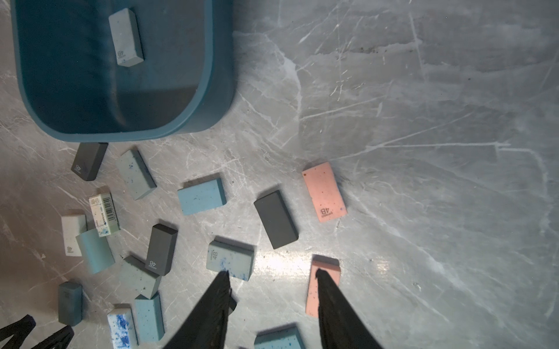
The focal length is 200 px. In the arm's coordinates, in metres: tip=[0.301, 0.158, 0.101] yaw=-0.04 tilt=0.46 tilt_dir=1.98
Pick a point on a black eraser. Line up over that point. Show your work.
Black eraser: pixel (274, 216)
Spot straight below the gripper: (293, 226)
Gap right in the picture ≈ -0.017 m
Gap up in the picture ≈ 0.008 m
Picture right, in the arm's axes = (cos(yaw), sin(yaw)) = (cos(-0.04), sin(-0.04)) = (0.999, -0.040)
Picture up, in the arm's axes = (-sin(yaw), cos(yaw)) = (0.040, 0.999)
Move = gap right · picture right + gap up · picture up = -0.017 · (0.999, -0.040) + 0.008 · (0.040, 0.999) = (-0.017, 0.009) m
New position = tip + move = (0.301, 0.158) + (-0.017, 0.009) = (0.284, 0.167) m
Length of the move = √((-0.017)² + 0.009²) = 0.019 m
Lined up already (within 0.02 m)? 0.019 < 0.02, so yes
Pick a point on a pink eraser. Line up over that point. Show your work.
Pink eraser: pixel (321, 184)
Spot straight below the gripper: (293, 226)
Gap right in the picture ≈ 0.024 m
Gap up in the picture ≈ 0.036 m
Picture right, in the arm's axes = (cos(yaw), sin(yaw)) = (cos(-0.04), sin(-0.04)) = (0.999, -0.040)
Picture up, in the arm's axes = (-sin(yaw), cos(yaw)) = (0.040, 0.999)
Move = gap right · picture right + gap up · picture up = 0.024 · (0.999, -0.040) + 0.036 · (0.040, 0.999) = (0.025, 0.035) m
New position = tip + move = (0.301, 0.158) + (0.025, 0.035) = (0.326, 0.193) m
Length of the move = √(0.025² + 0.035²) = 0.043 m
Lined up already (within 0.02 m)? 0.043 ≥ 0.02, so no
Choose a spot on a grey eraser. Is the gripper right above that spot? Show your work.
Grey eraser: pixel (123, 23)
Spot straight below the gripper: (293, 226)
Gap right in the picture ≈ -0.166 m
Gap up in the picture ≈ 0.178 m
Picture right, in the arm's axes = (cos(yaw), sin(yaw)) = (cos(-0.04), sin(-0.04)) = (0.999, -0.040)
Picture up, in the arm's axes = (-sin(yaw), cos(yaw)) = (0.040, 0.999)
Move = gap right · picture right + gap up · picture up = -0.166 · (0.999, -0.040) + 0.178 · (0.040, 0.999) = (-0.159, 0.184) m
New position = tip + move = (0.301, 0.158) + (-0.159, 0.184) = (0.142, 0.342) m
Length of the move = √((-0.159)² + 0.184²) = 0.243 m
Lined up (within 0.02 m)? 0.243 ≥ 0.02, so no
